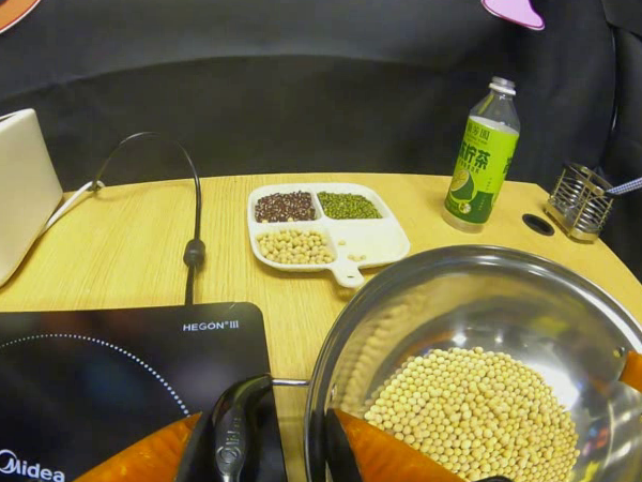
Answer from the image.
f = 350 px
The picture puts the spot at pixel 88,277 at a depth of 26 centimetres.
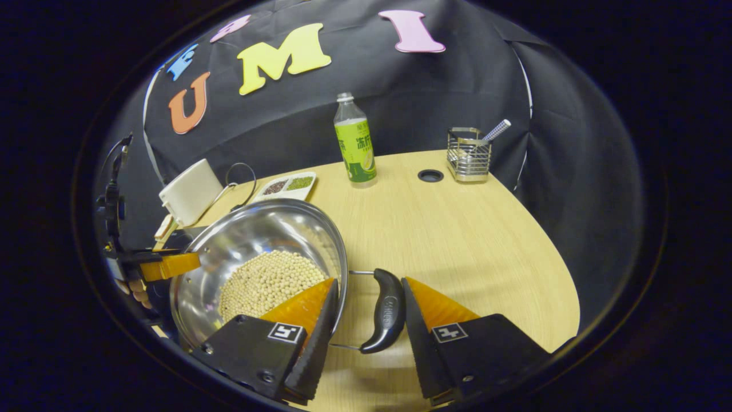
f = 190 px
The picture puts the spot at pixel 461,91 at a depth of 43 centimetres.
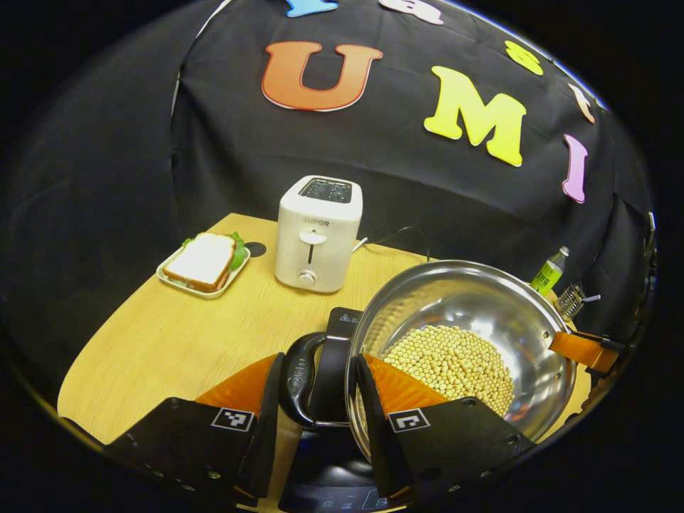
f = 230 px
The picture puts the spot at pixel 407,308 at a depth of 22 centimetres.
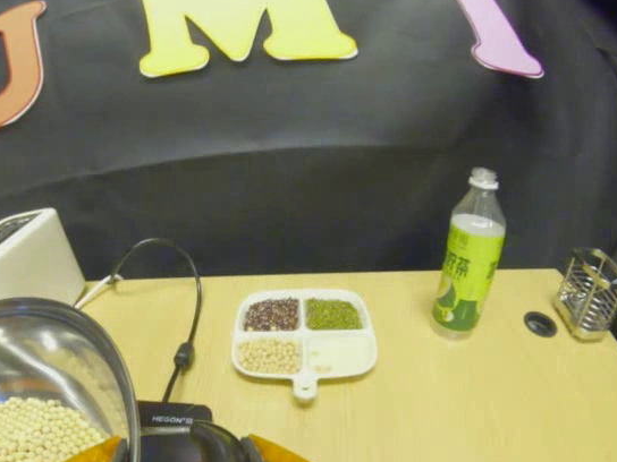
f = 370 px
The picture puts the spot at pixel 434,374 at a depth of 35 centimetres.
